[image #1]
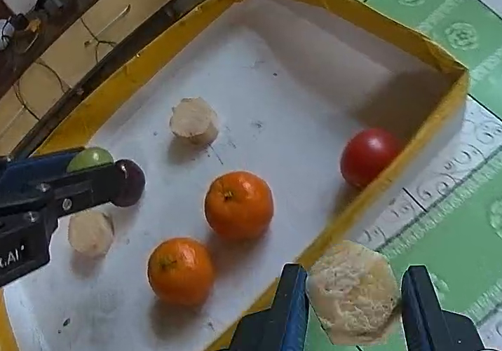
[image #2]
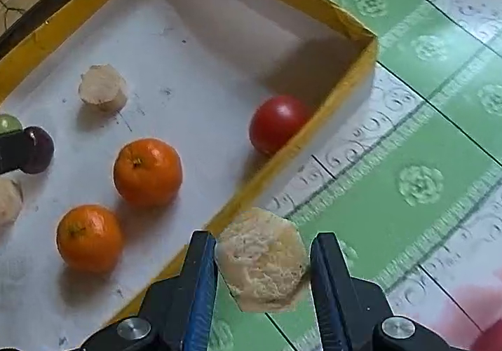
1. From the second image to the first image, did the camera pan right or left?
left
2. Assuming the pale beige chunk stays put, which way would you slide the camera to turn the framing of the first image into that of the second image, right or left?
right
